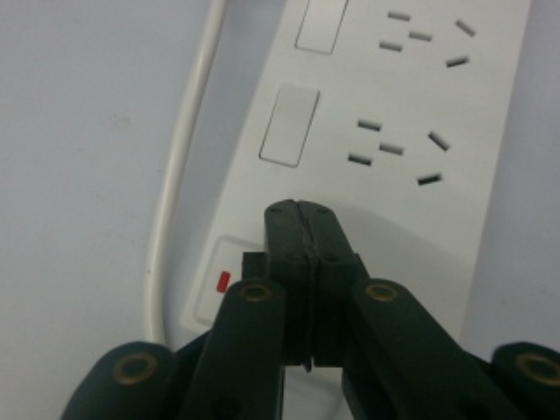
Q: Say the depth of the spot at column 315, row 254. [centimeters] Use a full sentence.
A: In camera coordinates, the spot at column 315, row 254 has a depth of 8.0 centimeters.
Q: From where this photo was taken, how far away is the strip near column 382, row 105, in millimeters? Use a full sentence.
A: The estimated depth of the strip near column 382, row 105 from the camera is 131 millimeters.
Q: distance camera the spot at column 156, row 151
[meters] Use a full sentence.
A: The estimated depth of the spot at column 156, row 151 from the camera is 0.159 meters.
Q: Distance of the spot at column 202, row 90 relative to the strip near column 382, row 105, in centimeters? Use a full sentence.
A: The Euclidean distance from the strip near column 382, row 105 to the spot at column 202, row 90 measures 6.4 centimeters.
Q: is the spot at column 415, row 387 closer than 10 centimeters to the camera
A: Yes.
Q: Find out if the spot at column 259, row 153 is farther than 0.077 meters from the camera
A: Yes.
